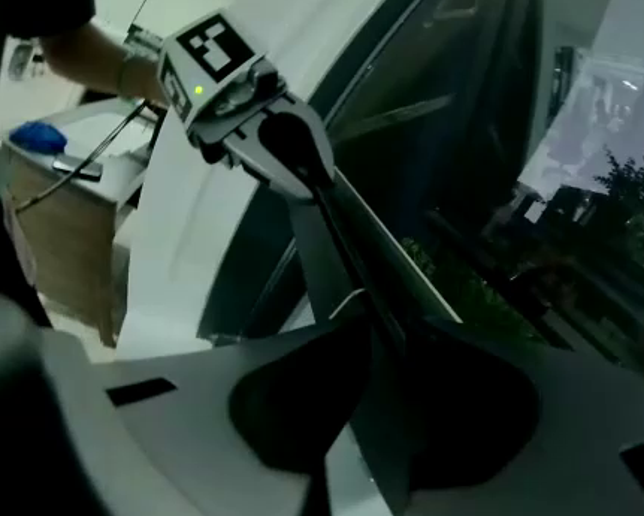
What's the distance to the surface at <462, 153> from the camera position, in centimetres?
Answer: About 46 centimetres.
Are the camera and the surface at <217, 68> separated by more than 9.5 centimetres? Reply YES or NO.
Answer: YES.
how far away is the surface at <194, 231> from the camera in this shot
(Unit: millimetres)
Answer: About 538 millimetres.
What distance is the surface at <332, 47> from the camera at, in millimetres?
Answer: About 326 millimetres.
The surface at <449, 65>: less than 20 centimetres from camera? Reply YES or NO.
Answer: NO.
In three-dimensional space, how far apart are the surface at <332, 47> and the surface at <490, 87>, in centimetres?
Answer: About 40 centimetres.
